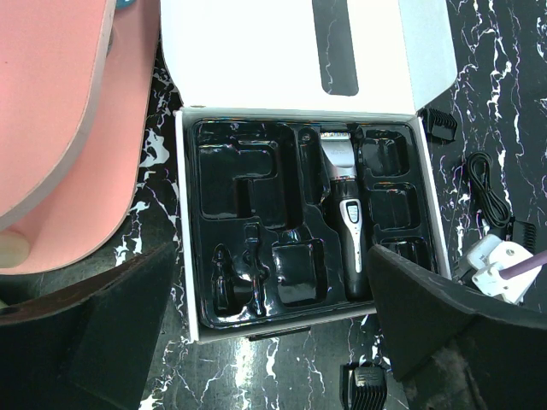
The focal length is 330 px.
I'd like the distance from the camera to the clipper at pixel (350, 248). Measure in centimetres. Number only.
34.1
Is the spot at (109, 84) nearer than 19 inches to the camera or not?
Yes.
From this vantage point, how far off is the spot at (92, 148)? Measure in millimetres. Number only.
306
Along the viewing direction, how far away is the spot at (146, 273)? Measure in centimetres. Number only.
11.6
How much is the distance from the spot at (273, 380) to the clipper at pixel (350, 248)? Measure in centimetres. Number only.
16.0
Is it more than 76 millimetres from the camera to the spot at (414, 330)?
Yes.
